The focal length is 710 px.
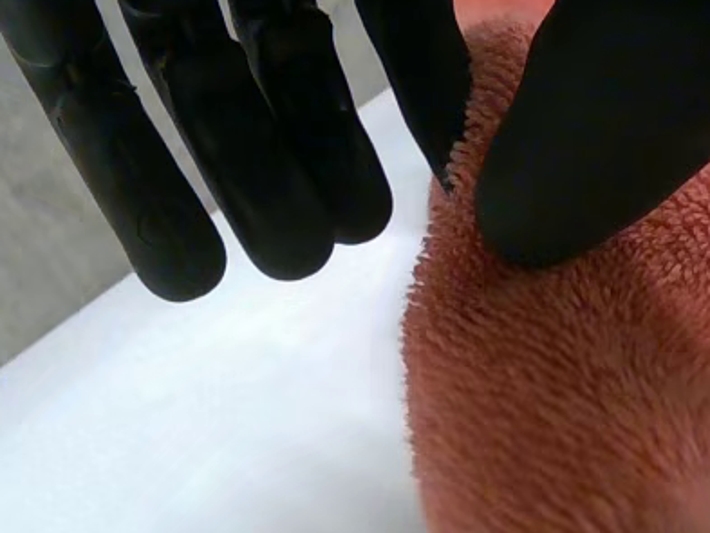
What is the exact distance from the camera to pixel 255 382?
362mm

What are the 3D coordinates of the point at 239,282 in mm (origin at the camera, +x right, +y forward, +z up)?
(-80, 497, -12)

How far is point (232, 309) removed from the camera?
46.1 centimetres

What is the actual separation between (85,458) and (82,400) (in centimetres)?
8.3

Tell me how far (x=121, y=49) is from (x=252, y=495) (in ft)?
1.704

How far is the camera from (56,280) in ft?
2.149

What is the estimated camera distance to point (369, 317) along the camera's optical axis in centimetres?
36.4

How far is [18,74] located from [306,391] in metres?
0.460

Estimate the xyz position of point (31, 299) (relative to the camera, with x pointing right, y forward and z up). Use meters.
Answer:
(-0.291, 0.643, -0.030)

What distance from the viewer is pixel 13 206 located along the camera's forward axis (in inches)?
24.83

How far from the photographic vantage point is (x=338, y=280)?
16.49 inches

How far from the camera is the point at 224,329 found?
1.442 ft

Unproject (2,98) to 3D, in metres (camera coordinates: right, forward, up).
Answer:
(-0.304, 0.620, 0.145)

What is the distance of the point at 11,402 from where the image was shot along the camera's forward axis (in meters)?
0.527

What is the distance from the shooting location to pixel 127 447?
0.368 metres

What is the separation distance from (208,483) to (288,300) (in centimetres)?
14.4
